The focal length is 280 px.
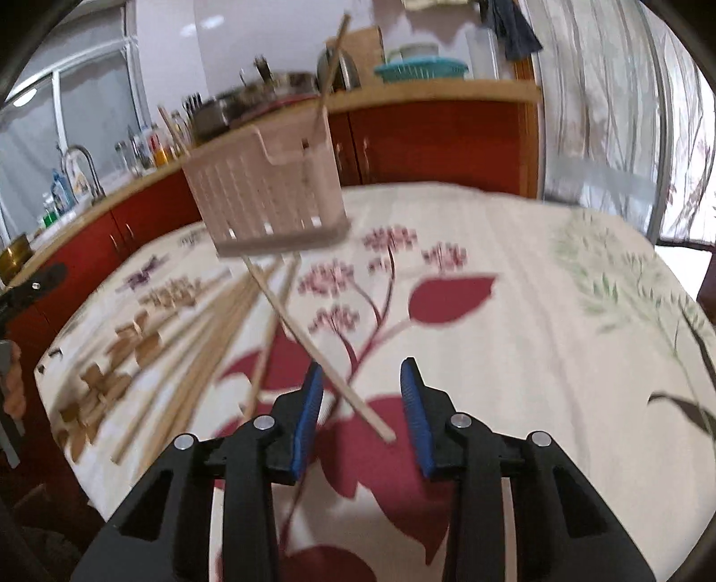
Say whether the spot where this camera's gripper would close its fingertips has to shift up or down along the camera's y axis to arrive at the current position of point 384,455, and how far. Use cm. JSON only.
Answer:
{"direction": "down", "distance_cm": 3.6}

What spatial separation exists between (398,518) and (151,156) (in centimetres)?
157.8

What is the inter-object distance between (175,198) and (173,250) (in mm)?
594

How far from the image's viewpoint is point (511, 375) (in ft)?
0.437

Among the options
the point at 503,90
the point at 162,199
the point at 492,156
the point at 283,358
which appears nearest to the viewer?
the point at 283,358

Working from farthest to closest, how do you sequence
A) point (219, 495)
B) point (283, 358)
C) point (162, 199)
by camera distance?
point (162, 199) → point (283, 358) → point (219, 495)

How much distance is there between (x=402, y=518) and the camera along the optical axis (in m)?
0.089

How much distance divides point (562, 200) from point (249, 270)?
1.318 m

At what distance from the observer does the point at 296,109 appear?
52.7 cm

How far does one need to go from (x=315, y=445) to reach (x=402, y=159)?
0.560m

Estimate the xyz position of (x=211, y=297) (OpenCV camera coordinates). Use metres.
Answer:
(-0.156, -0.005, 0.256)

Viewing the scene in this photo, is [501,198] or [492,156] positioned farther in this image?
[492,156]

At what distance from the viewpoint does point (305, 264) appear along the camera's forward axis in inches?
10.57

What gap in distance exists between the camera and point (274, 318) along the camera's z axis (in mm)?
209

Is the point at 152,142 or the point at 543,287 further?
the point at 152,142

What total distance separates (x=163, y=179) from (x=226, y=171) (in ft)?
2.702

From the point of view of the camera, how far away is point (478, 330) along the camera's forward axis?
0.164 meters

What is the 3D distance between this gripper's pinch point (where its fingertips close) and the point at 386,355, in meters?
0.037

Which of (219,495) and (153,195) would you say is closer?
(219,495)

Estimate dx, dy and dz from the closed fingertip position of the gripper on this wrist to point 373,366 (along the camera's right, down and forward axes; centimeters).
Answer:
(0.6, 0.2, 2.9)

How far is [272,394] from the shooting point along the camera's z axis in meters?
0.153

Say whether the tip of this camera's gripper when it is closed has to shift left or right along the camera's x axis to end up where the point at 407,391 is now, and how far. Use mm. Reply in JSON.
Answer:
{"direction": "right", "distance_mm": 18}

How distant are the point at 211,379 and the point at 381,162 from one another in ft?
1.802

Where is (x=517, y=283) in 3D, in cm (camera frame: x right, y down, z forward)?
(12.3, -1.4, 19.0)

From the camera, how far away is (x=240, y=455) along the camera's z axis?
6.2 centimetres

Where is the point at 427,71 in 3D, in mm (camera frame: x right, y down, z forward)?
(191, -662, 565)

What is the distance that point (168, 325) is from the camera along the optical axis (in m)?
0.233
